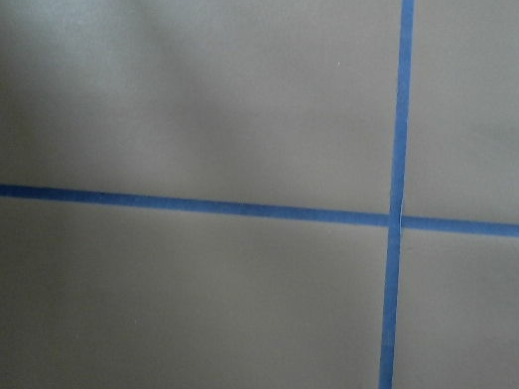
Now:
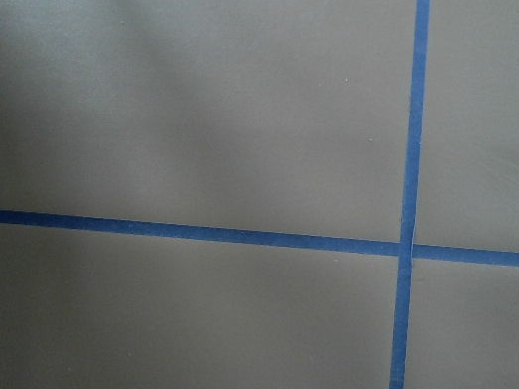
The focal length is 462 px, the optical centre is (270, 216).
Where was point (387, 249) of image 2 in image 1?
[378, 220]
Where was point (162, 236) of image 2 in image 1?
[166, 209]
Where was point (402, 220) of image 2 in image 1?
[391, 193]
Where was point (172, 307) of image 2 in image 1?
[175, 275]
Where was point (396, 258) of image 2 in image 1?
[386, 229]
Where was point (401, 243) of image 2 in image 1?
[391, 215]
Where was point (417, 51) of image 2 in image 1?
[404, 38]
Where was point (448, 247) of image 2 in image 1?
[434, 218]
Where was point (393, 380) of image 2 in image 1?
[384, 343]
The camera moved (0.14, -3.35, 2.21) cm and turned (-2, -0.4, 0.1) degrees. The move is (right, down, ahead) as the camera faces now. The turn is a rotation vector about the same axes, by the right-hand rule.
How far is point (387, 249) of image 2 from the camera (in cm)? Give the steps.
Match in image 1: (378, 220)
Lens distortion: small
Corrected for the turn = (378, 220) rotated by (2, 0.4, -0.1) degrees = (381, 204)
Shift in y = 204 - 249 = -45 px
Pixels from centre = 204 - 216 = -12 px
Depth = (focal length · move down - pixels from centre · move ahead) / shift = (462 · (-3.35) - (-12) · 2.21) / (-45) = (-1547.7 - (-26.52)) / (-45) = -1521.18 / (-45) = 33.8 cm
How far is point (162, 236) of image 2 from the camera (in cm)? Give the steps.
Match in image 1: (166, 209)
Lens distortion: small
Corrected for the turn = (166, 209) rotated by (2, 0.4, -0.1) degrees = (169, 193)
Shift in y = 193 - 236 = -43 px
Pixels from centre = 193 - 216 = -23 px
Depth = (focal length · move down - pixels from centre · move ahead) / shift = (462 · (-3.35) - (-23) · 2.21) / (-43) = (-1547.7 - (-50.83)) / (-43) = -1496.87 / (-43) = 34.8 cm
